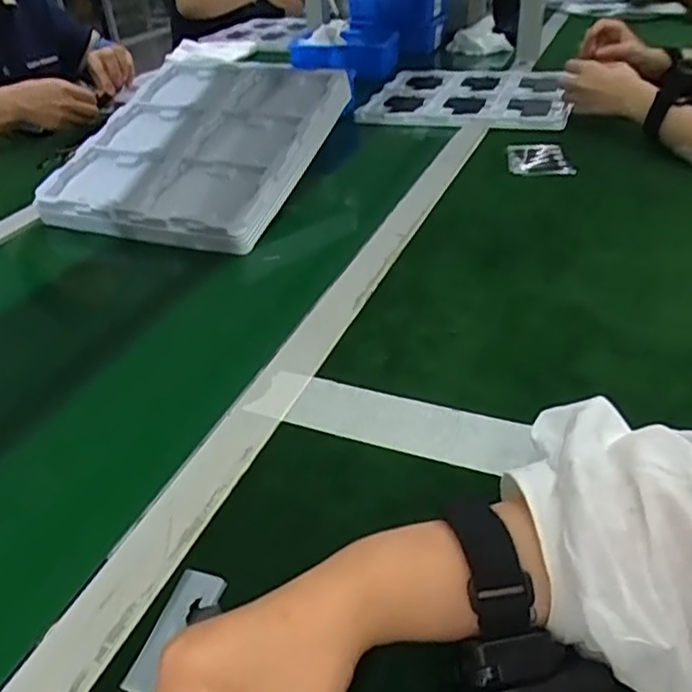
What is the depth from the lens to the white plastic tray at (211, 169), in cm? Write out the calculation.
Edge pixels: (38, 212), (345, 74)
Real size parallel to the image plane ≈ 40.9 cm
Apparent size = √((345 - 38)² + (212 - 74)²) = 337 px
Focal length ≈ 630 px
Depth = focal length × real size / apparent size = 630 × 40.9 / 337 = 76.5 cm
